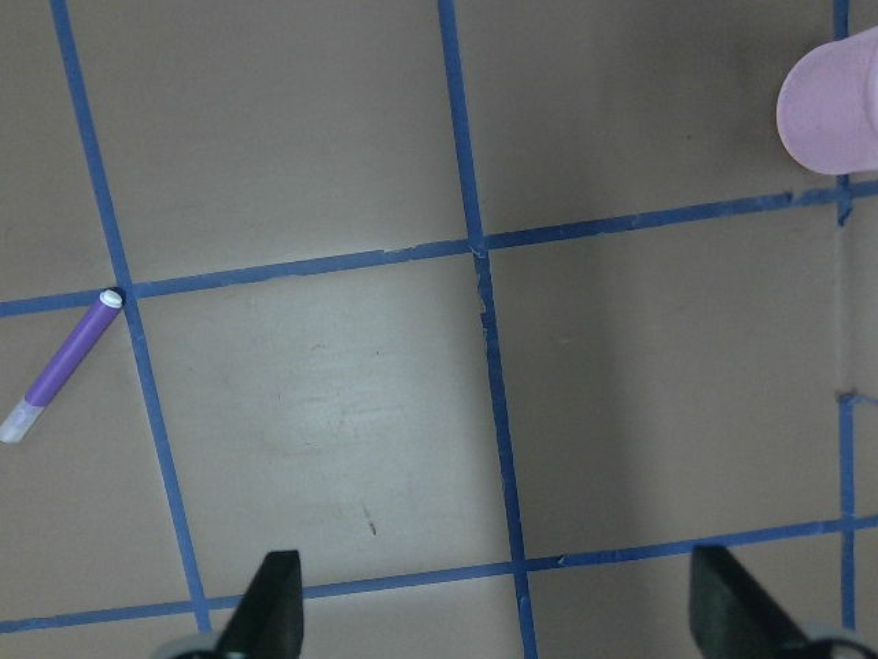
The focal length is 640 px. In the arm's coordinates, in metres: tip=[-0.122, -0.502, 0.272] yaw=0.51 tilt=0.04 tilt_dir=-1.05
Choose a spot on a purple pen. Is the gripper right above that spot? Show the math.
Purple pen: pixel (102, 312)
Going straight down, the gripper lands at: (463, 352)
Offset right in the image ≈ -0.238 m
Offset up in the image ≈ 0.033 m
Image right, in the arm's axes = (cos(yaw), sin(yaw)) = (cos(0.51), sin(0.51)) = (0.873, 0.488)
Image up, in the arm's axes = (-sin(yaw), cos(yaw)) = (-0.488, 0.873)
Move = offset right × image right + offset up × image up = -0.238 × (0.873, 0.488) + 0.033 × (-0.488, 0.873) = (-0.224, -0.087) m
Goal = tip + move = (-0.122, -0.502) + (-0.224, -0.087) = (-0.346, -0.589) m
Length of the move = √((-0.224)² + (-0.087)²) = 0.240 m
Lined up (within 0.02 m)? 0.240 ≥ 0.02, so no
